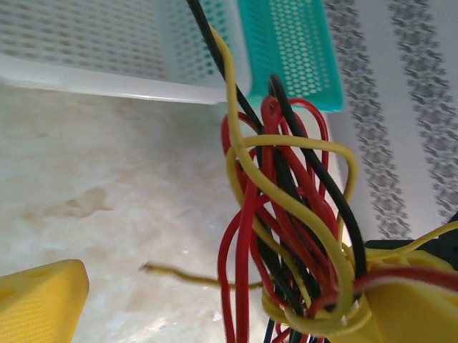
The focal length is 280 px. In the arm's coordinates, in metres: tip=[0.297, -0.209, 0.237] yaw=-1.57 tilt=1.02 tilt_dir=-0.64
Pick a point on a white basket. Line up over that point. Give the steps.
White basket: at (119, 48)
Going straight down, the gripper lands at: (48, 263)
Offset right in the image ≈ 0.029 m
Offset up in the image ≈ 0.240 m
Image right, in the arm's axes = (cos(yaw), sin(yaw)) = (cos(-1.57), sin(-1.57)) = (0.001, -1.000)
Image up, in the arm's axes = (-sin(yaw), cos(yaw)) = (1.000, 0.001)
Move = offset right * image right + offset up * image up = 0.029 * (0.001, -1.000) + 0.240 * (1.000, 0.001) = (0.240, -0.029) m
Goal = tip + move = (0.297, -0.209) + (0.240, -0.029) = (0.537, -0.238) m
Length of the move = sqrt(0.240^2 + (-0.029)^2) = 0.242 m
Already lined up (within 0.02 m)? 0.242 >= 0.02, so no
